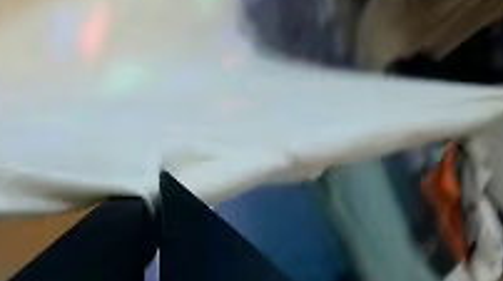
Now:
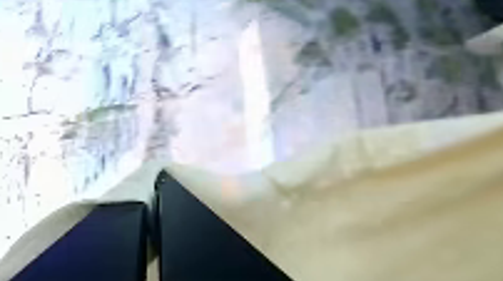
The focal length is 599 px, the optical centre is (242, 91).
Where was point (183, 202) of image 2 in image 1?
on the gripper
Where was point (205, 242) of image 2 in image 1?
on the gripper
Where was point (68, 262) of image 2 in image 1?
on the gripper
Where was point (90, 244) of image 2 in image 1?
on the gripper
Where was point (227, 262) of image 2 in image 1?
on the gripper
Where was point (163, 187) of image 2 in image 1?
on the gripper
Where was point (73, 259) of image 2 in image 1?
on the gripper
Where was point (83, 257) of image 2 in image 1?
on the gripper
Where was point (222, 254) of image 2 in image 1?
on the gripper
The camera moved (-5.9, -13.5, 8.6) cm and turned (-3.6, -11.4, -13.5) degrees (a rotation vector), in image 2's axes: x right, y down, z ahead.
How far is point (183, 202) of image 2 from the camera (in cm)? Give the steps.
In image 1: it moves with the camera, so can't triangulate
Estimated depth ≈ 13.8 cm
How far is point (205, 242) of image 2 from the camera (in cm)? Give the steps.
In image 1: it moves with the camera, so can't triangulate
Estimated depth ≈ 11.6 cm
